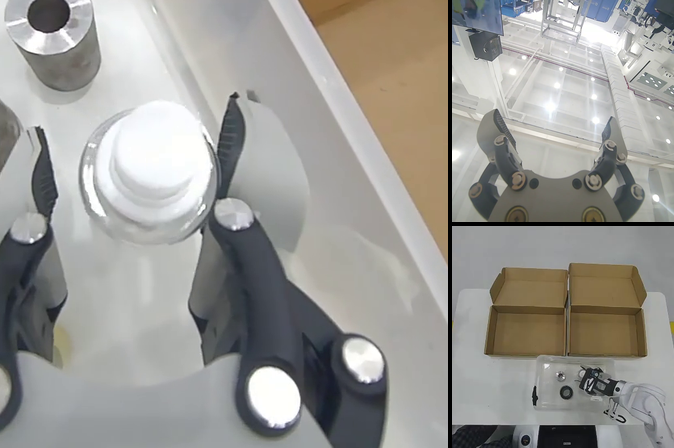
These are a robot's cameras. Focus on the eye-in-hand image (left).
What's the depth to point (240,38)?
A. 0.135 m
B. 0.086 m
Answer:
A. 0.135 m
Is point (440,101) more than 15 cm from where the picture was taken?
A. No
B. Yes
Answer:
B. Yes
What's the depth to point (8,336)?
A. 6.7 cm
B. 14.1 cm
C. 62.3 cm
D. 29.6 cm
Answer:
A. 6.7 cm
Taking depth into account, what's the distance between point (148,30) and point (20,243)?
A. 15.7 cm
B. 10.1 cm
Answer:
A. 15.7 cm
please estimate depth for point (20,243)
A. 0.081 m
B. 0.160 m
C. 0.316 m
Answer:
A. 0.081 m
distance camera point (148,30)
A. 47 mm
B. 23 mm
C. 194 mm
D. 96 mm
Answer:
C. 194 mm
